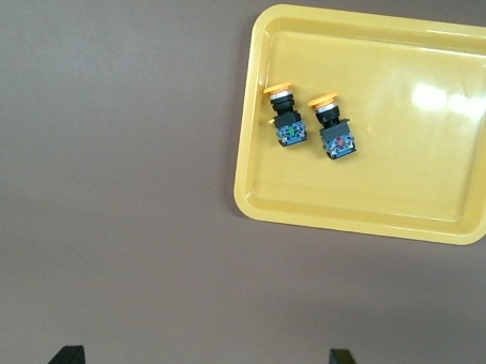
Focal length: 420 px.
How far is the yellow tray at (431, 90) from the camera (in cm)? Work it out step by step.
Physical size ≈ 26.6 cm
Edge pixels: (368, 232), (394, 17)
Apparent size = √((394 − 368)² + (232 − 17)²) = 217 px
Depth = focal length × physical size / apparent size = 420 × 26.6 / 217 = 51.5 cm
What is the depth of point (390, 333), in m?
0.587
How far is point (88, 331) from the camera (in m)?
0.609
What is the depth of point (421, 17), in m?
0.514
